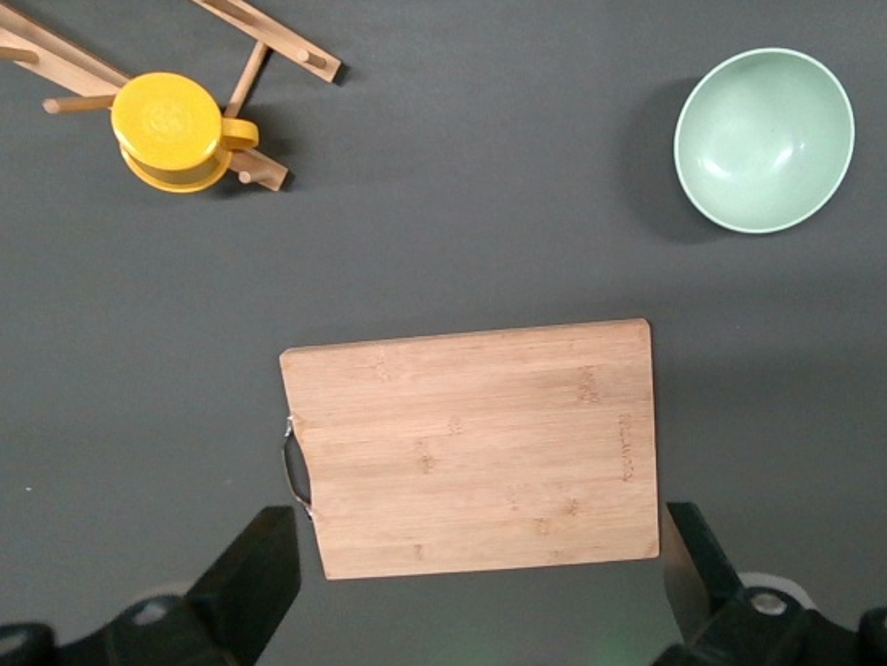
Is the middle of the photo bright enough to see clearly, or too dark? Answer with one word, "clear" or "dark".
Clear
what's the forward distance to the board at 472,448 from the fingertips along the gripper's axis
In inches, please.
16.0 inches.
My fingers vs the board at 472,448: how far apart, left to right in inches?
Left: 1.4 inches.
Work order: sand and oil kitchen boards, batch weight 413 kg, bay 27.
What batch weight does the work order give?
413 kg
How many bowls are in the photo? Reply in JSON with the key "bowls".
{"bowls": 1}
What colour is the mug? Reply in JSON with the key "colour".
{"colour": "yellow"}
